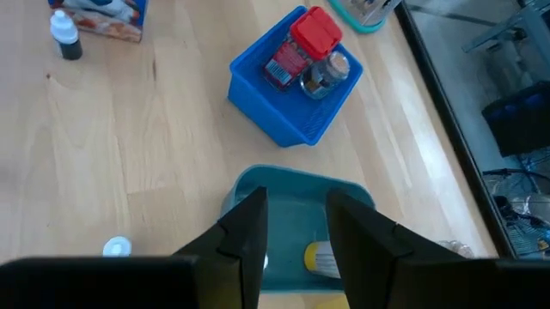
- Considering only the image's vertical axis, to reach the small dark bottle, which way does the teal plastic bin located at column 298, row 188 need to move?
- Up.
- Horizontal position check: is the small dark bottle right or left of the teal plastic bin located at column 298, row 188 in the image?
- Left.
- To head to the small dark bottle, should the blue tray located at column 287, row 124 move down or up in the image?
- Up.
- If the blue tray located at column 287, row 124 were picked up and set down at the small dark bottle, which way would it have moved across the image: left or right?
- Left.
